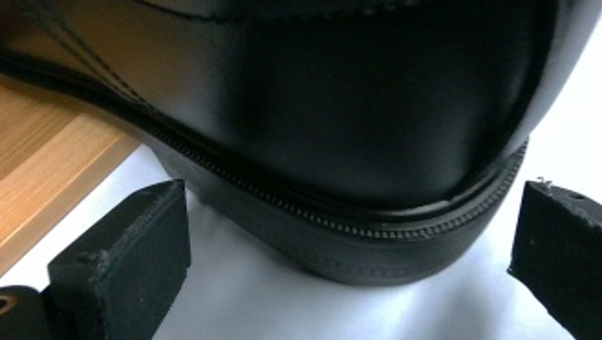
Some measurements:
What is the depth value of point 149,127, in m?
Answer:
about 0.099 m
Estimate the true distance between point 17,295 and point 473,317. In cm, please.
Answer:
about 10.5 cm
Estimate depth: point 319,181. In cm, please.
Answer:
about 8.3 cm
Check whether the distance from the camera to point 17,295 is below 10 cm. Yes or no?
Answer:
yes
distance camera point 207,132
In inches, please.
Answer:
about 3.3 in
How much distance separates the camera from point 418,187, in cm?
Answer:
about 7.6 cm
